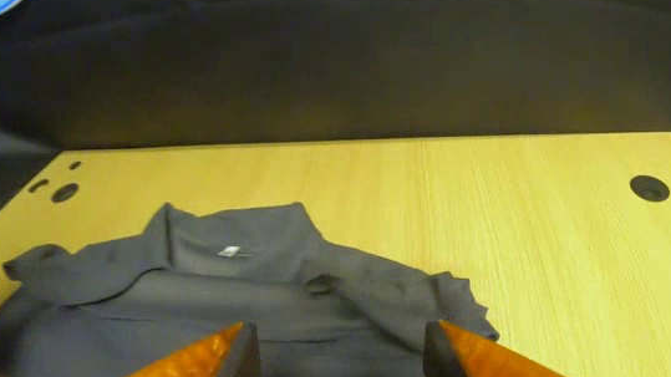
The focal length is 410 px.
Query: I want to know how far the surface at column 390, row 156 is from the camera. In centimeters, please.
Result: I'd say 51.4 cm.
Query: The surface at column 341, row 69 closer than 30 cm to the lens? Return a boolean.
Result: False
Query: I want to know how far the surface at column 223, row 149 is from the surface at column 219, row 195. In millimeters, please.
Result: approx 111 mm
